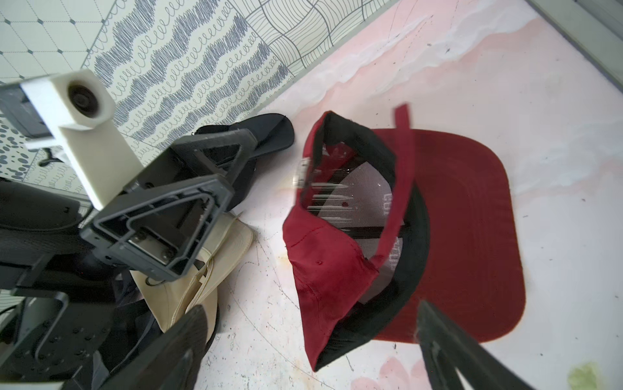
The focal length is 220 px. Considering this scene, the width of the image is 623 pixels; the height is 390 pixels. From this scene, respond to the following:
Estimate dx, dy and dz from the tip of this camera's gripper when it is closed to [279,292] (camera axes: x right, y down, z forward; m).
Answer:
(-0.045, 0.094, 0.235)

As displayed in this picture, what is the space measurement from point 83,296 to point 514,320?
1.213 ft

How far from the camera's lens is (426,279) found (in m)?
0.221

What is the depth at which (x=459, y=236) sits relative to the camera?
0.718 feet

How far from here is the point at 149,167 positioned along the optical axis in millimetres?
175

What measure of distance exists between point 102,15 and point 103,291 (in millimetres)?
393

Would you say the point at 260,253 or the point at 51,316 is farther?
the point at 260,253

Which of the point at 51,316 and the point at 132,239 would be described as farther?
the point at 51,316

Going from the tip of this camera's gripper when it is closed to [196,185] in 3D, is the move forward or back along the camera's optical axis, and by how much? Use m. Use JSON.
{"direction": "forward", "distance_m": 0.040}

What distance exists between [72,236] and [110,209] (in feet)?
0.306

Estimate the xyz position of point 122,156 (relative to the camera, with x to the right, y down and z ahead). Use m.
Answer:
(-0.144, -0.024, 0.168)

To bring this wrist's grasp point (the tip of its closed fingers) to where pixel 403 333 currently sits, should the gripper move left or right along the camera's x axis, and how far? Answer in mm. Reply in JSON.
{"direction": "right", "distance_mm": 98}

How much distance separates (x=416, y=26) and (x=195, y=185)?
371 mm

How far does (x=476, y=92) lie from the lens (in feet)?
0.825

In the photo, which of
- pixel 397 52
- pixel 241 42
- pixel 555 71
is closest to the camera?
pixel 555 71

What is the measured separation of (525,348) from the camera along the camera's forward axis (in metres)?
0.178

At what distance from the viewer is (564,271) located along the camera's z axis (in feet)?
0.582

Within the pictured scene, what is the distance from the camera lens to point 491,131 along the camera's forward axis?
0.233 metres

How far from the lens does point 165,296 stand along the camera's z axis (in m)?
0.395

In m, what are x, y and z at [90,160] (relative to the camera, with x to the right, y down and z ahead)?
(-0.147, -0.019, 0.147)

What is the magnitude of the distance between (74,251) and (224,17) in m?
0.375

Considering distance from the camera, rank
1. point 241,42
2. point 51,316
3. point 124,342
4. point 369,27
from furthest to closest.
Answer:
point 124,342 > point 241,42 > point 369,27 > point 51,316

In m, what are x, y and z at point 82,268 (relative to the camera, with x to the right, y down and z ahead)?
(-0.200, 0.064, 0.192)

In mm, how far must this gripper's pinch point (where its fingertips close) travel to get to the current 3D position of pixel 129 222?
125

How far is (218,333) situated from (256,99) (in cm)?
45.6

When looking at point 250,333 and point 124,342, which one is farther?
point 124,342

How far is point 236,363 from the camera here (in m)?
0.339
